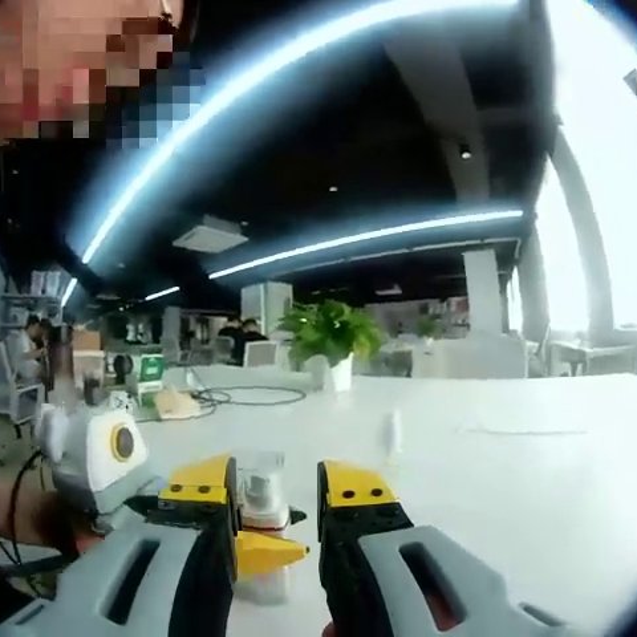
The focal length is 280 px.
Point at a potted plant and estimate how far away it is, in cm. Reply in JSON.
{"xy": [329, 331], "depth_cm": 88.3}
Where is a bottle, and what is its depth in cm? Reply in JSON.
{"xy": [264, 510], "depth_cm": 13.8}
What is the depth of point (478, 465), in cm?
30.0
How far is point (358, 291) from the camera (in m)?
5.368
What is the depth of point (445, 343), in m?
1.130
